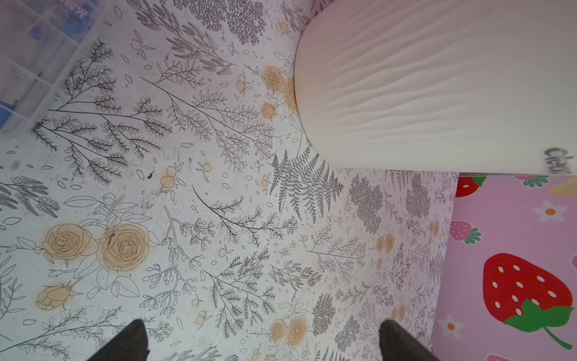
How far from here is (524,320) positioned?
670mm

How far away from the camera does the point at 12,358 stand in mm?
144

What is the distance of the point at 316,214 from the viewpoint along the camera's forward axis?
0.37 m

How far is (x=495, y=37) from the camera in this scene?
182 millimetres

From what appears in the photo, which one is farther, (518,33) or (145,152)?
(145,152)

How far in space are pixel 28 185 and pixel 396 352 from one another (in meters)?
0.24

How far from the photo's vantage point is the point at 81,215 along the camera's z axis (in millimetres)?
174

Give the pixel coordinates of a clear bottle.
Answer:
(17, 45)

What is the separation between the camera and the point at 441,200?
2.450 feet

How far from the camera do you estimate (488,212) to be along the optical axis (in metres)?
0.81

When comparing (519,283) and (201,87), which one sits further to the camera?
(519,283)

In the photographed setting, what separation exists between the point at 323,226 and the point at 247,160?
0.17 m

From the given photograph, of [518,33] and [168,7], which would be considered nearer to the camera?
[518,33]

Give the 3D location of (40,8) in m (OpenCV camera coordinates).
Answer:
(-0.168, -0.109, 0.153)

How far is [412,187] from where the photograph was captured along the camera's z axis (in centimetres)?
60.4

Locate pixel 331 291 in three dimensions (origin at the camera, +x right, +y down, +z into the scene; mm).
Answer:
(69, 172, 393)

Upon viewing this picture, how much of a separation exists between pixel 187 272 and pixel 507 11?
313mm

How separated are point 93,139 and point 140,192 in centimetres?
5.3
